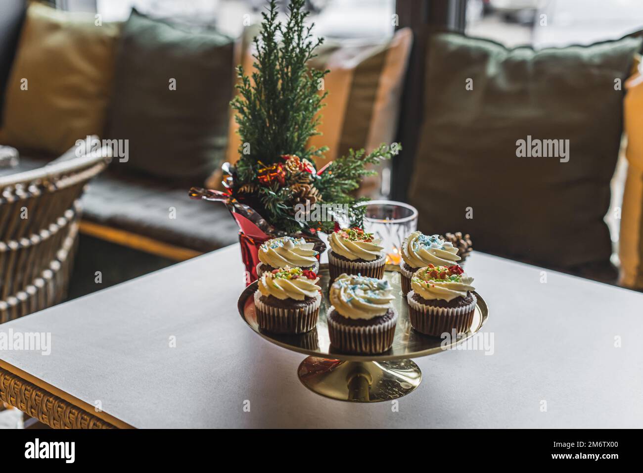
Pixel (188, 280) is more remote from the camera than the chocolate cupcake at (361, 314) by 0.334 m.
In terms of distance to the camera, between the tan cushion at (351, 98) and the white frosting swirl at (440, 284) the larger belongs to the tan cushion.
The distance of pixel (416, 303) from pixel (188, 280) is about 0.400 m.
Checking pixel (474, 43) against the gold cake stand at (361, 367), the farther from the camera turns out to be pixel (474, 43).
